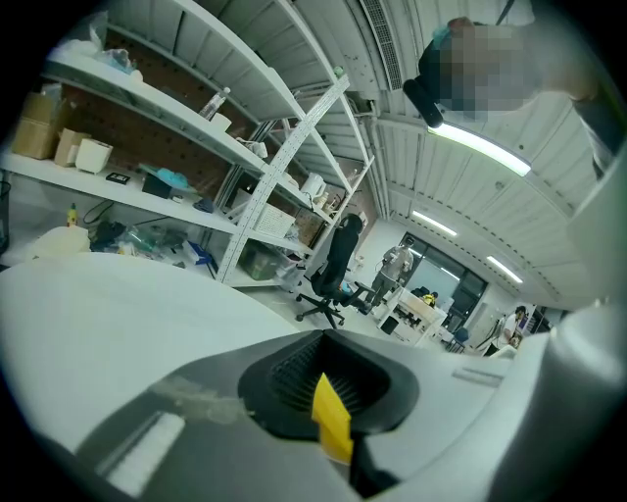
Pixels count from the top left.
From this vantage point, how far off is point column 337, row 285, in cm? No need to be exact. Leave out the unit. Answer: 127
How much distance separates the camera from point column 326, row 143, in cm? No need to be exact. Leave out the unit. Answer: 156
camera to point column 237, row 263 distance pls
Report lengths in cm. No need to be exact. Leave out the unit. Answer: 125
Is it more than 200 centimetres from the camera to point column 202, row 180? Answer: nope
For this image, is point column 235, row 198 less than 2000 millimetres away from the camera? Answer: yep
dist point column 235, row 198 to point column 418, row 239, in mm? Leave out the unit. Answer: 5083
